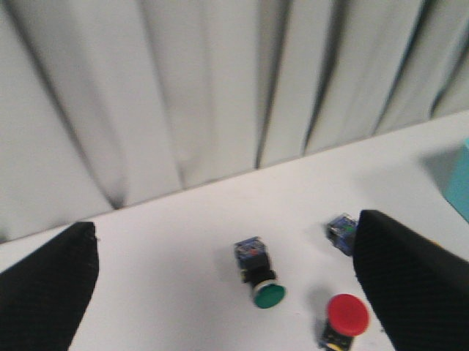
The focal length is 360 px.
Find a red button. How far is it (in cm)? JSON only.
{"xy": [347, 314], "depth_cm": 33.6}
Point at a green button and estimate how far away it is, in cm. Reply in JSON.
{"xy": [271, 294], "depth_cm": 40.2}
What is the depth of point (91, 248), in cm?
9.4
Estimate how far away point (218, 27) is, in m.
0.35
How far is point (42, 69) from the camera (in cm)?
34.0
